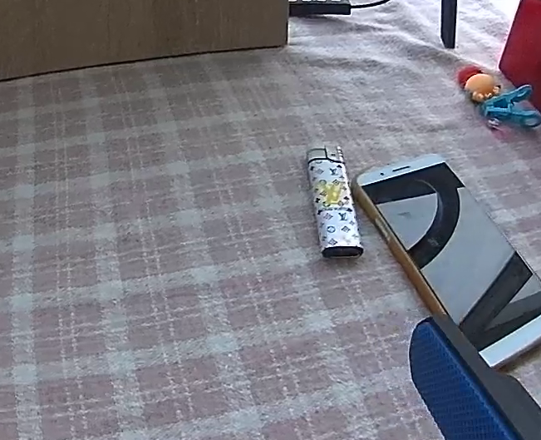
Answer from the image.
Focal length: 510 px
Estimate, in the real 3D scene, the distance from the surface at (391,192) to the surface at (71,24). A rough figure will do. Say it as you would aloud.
ten inches
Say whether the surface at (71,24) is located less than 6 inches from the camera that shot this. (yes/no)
no
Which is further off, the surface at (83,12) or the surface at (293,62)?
the surface at (293,62)
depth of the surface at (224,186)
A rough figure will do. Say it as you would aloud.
twelve inches
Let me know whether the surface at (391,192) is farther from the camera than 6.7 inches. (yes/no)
yes
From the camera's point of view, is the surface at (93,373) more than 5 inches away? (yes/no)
yes
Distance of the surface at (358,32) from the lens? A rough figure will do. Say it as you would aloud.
eighteen inches
